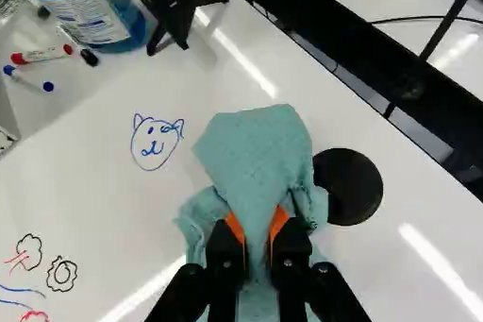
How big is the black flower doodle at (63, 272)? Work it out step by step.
True span ≈ 4.1 cm
Endpoints: (54, 291), (69, 260)
Apparent span = sqrt((69 - 54)^2 + (291 - 260)^2) = 34 px
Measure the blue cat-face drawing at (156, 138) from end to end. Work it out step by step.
True span ≈ 7.4 cm
Endpoints: (153, 170), (158, 119)
Apparent span = sqrt((158 - 153)^2 + (170 - 119)^2) = 51 px
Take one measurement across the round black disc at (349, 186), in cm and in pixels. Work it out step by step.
True span ≈ 8.7 cm
Endpoints: (337, 149), (361, 221)
Apparent span = sqrt((361 - 337)^2 + (221 - 149)^2) = 76 px
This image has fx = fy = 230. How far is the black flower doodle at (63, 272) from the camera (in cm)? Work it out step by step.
Distance from the camera = focal length * true span / apparent span = 230 * 4.1 / 34 = 27.7 cm
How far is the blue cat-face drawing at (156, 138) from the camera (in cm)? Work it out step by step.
Distance from the camera = focal length * true span / apparent span = 230 * 7.4 / 51 = 33.4 cm
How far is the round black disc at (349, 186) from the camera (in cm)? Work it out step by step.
Distance from the camera = focal length * true span / apparent span = 230 * 8.7 / 76 = 26.3 cm
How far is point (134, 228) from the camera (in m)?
0.283
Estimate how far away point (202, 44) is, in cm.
34.6
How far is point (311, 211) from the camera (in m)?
0.173
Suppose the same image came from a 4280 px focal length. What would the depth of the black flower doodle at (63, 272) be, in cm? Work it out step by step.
Distance from the camera = focal length * true span / apparent span = 4280 * 4.1 / 34 = 516.1 cm
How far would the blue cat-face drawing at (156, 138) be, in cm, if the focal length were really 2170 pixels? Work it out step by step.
Distance from the camera = focal length * true span / apparent span = 2170 * 7.4 / 51 = 314.9 cm
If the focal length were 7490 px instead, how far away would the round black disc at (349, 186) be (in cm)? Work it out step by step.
Distance from the camera = focal length * true span / apparent span = 7490 * 8.7 / 76 = 857.4 cm
